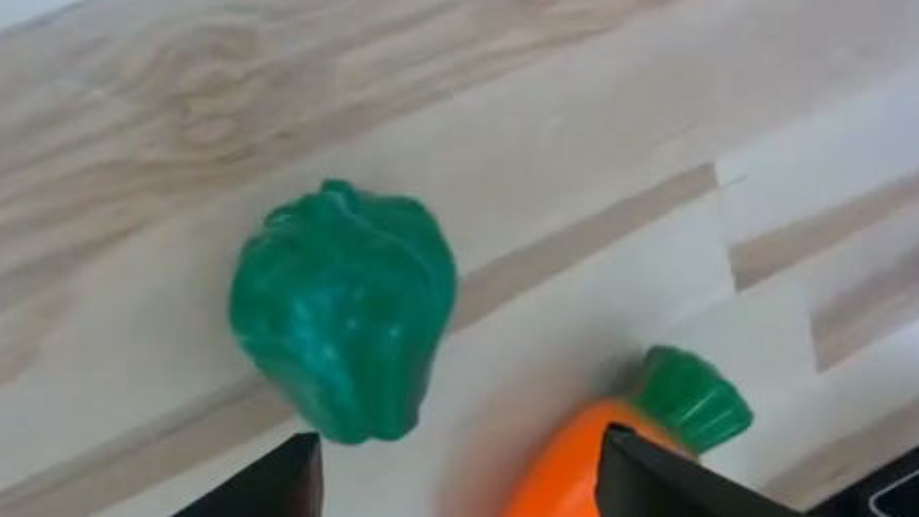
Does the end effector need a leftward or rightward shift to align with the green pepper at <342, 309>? left
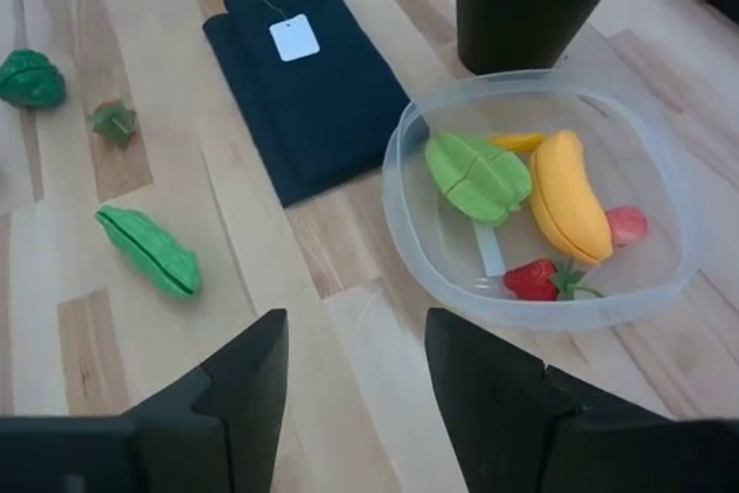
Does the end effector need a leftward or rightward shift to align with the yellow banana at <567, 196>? right
